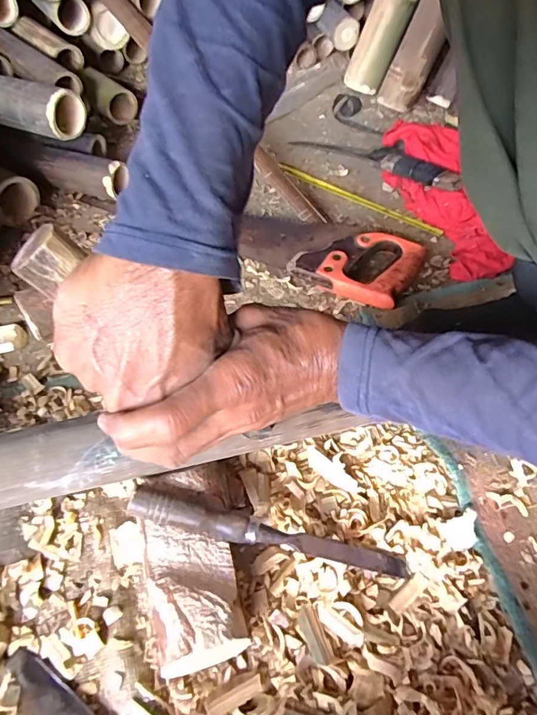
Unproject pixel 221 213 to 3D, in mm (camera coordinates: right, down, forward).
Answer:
(-26, -78, 252)

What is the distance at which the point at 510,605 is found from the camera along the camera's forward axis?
1.350 ft

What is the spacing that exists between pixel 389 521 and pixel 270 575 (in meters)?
0.118

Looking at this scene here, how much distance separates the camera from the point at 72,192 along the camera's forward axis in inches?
27.90

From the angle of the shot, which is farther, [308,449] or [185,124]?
[308,449]

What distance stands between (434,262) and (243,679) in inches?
20.69

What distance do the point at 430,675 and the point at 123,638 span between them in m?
0.241

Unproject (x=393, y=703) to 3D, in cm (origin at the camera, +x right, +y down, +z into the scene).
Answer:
(9.2, 25.5, 37.0)

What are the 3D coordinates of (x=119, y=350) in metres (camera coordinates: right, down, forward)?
(-0.082, -0.005, 0.260)

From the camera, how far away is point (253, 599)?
1.367 ft

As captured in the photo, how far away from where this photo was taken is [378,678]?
37.7 centimetres

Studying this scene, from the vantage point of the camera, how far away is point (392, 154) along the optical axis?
736 mm

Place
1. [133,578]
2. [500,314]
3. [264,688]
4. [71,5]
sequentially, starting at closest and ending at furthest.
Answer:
[264,688]
[133,578]
[500,314]
[71,5]

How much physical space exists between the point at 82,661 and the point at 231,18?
1.502ft

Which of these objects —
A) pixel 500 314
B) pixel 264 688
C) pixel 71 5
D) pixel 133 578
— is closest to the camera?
pixel 264 688

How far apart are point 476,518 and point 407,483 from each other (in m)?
0.065

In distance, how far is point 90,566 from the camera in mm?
427

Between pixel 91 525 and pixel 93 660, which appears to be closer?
pixel 93 660

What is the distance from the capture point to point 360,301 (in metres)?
0.605

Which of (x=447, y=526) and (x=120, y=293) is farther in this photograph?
(x=447, y=526)

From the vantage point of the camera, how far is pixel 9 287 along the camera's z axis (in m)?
0.612

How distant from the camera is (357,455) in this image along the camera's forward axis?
0.491 m

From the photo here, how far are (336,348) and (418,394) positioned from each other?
5.7cm
